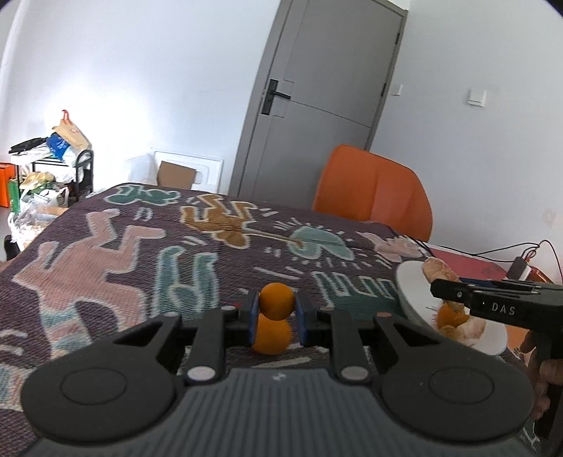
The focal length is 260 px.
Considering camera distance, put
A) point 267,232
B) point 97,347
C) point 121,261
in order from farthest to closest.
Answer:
point 267,232 → point 121,261 → point 97,347

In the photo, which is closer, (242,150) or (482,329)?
(482,329)

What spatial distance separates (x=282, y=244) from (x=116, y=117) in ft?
5.24

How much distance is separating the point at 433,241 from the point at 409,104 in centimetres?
84.7

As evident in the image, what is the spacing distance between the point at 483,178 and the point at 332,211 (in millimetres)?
707

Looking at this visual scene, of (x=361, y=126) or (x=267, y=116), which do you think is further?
(x=361, y=126)

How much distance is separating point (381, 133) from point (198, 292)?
1.71 m

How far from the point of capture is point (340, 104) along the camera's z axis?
153.6cm

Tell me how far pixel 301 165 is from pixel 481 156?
112.8 centimetres

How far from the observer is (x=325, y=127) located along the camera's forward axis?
1599 mm

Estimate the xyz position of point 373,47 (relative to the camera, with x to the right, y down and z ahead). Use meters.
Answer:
(0.644, -1.281, 1.358)

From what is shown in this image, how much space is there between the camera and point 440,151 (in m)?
1.07

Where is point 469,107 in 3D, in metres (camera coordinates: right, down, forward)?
(0.881, -0.590, 0.862)

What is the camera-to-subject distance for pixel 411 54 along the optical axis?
48.76 inches

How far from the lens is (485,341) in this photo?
9.83 inches

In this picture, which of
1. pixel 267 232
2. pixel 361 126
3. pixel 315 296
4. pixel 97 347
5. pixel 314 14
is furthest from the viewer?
pixel 361 126

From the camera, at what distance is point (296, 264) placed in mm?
349

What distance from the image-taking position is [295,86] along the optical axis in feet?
4.73

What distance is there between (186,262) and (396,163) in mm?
848

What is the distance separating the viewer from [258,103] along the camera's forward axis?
145.2 cm

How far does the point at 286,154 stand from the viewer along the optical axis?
1.64m

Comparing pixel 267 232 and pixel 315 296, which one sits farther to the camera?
pixel 267 232

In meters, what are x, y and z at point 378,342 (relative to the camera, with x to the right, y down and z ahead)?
(0.037, 0.040, 0.086)
